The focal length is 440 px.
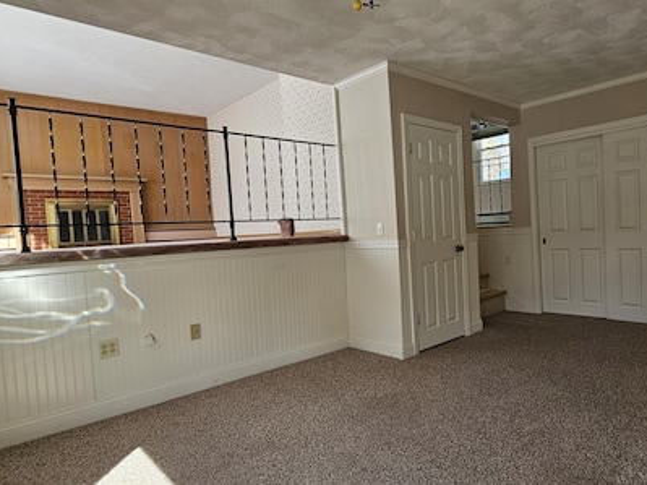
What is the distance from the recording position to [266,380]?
329cm

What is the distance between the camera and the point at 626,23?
108 inches

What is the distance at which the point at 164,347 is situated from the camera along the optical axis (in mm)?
3116

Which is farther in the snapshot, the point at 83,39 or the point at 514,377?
the point at 83,39

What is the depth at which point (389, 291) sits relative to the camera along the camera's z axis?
362 centimetres

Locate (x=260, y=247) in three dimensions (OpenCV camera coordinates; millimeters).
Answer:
(-461, 37, 3502)

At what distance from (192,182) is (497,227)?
5511 mm

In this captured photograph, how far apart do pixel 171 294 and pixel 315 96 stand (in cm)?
315

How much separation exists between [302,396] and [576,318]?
3.10m

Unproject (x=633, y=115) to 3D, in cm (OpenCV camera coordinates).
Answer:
(293, -120, 381)

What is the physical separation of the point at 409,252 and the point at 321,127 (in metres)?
2.29

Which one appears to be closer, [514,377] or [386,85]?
[514,377]

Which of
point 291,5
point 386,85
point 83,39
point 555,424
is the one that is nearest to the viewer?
point 555,424

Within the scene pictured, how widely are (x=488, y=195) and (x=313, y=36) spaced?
4814 millimetres

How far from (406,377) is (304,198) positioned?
10.2ft

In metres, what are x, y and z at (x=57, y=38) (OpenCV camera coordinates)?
(-2.58, -2.02, 4.80)

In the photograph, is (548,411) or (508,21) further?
(508,21)

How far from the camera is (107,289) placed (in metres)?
2.92

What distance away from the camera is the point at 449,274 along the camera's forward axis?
392cm

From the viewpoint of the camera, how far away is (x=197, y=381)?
3216 millimetres

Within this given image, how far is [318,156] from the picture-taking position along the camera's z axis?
18.4 ft

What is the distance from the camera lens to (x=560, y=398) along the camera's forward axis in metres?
2.44

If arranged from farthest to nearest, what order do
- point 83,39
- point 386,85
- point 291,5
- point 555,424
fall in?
1. point 83,39
2. point 386,85
3. point 291,5
4. point 555,424
